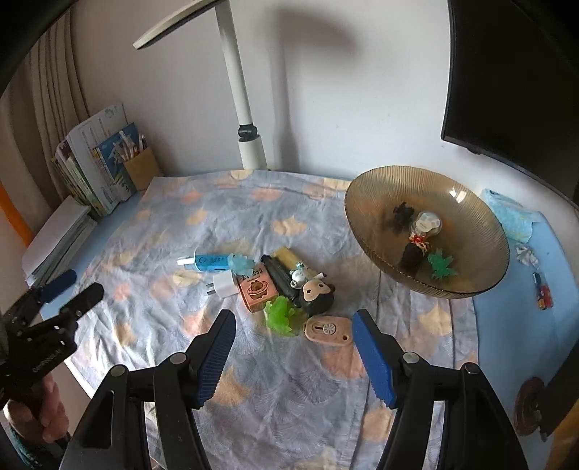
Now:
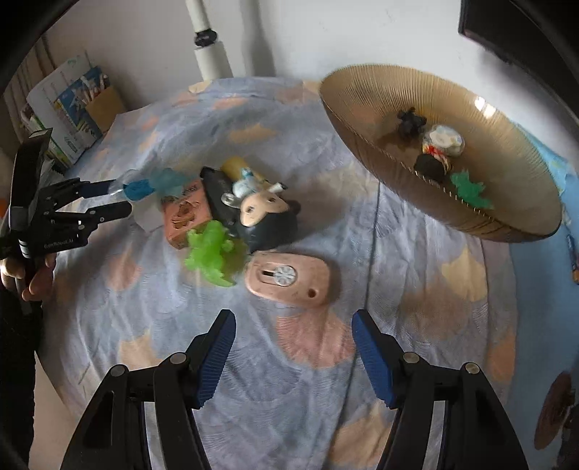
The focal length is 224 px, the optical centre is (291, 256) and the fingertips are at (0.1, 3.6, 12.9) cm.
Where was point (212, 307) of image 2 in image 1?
[282, 349]
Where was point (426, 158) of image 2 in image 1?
[411, 247]
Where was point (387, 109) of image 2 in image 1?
[386, 203]
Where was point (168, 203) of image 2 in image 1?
[241, 280]
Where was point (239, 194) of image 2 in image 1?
[297, 280]
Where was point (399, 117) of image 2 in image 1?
[394, 211]
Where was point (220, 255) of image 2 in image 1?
[286, 317]
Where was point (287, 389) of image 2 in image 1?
[333, 393]
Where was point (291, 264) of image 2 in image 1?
[332, 322]
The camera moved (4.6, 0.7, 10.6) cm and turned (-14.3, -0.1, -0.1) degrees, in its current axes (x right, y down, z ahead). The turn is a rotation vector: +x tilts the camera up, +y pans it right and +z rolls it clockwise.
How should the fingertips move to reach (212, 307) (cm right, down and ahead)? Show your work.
Match in image 1: (282, 349)
Lens distortion: small
Corrected for the turn = (282, 349) rotated by (14.3, 0.1, 0.1) degrees = (283, 288)
Disparity in x = 283 - 212 = 71 px
Pixels from centre = 283 - 291 = -8 px
Depth = (focal length * move right - pixels from centre * move ahead) / disparity = (224 * 4.6 - (-8) * 10.6) / 71 = (1030.4 - (-84.8)) / 71 = 1115.2 / 71 = 15.7 cm
Right of the camera ≈ -5.9 cm
Down from the camera ≈ 3.8 cm
From the fingertips = (right, down, depth) - fingertips = (-5.9, 3.8, 15.7) - (0.1, 3.6, 12.9) = (-6.0, 0.2, 2.8) cm
Would the fingertips close on that exact spot? no
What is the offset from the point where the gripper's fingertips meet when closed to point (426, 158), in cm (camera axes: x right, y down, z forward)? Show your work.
Match in image 1: (411, 247)
Lens distortion: too large to triangulate
Depth ≈ 15.9 cm
Right of the camera ≈ 12.1 cm
Down from the camera ≈ -8.7 cm
From the fingertips = (right, down, depth) - fingertips = (12.1, -8.7, 15.9) - (0.1, 3.6, 12.9) = (12.0, -12.3, 3.0) cm
Would the fingertips close on that exact spot? no
